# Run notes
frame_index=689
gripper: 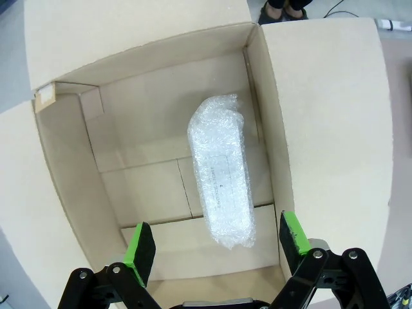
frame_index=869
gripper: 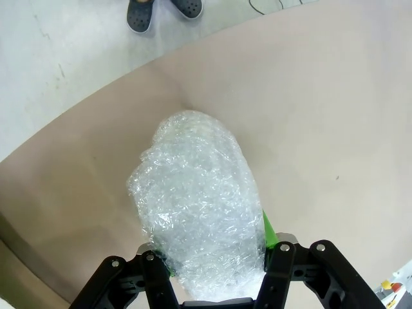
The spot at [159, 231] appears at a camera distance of 9.4 cm.
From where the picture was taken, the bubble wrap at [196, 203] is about 9.2 cm away.
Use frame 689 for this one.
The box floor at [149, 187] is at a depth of 33.4 cm.
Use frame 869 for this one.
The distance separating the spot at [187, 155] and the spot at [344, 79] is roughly 17.7 cm.
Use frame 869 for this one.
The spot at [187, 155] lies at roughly 9.7 cm from the camera.
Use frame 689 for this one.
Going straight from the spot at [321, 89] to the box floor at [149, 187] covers 26.1 cm.
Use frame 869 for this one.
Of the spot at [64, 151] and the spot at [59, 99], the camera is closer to the spot at [64, 151].
